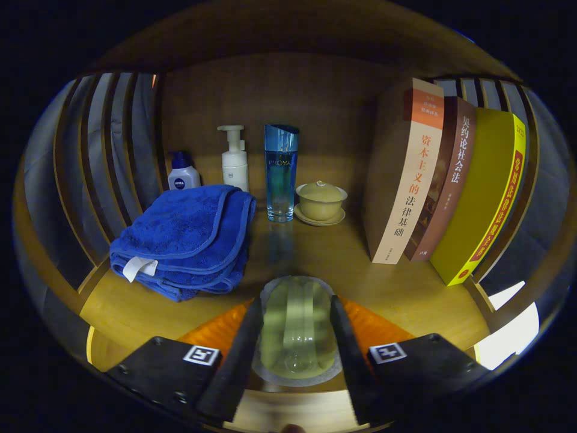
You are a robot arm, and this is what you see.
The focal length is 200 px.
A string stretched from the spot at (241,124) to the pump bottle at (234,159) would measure 3.5in.
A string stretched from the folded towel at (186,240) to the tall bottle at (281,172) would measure 8.0in.
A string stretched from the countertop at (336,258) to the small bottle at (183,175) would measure 13.6in.
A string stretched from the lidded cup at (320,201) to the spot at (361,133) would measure 7.5in.
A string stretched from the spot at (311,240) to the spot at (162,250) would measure 9.1in.
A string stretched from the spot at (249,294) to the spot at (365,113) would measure 16.3in.
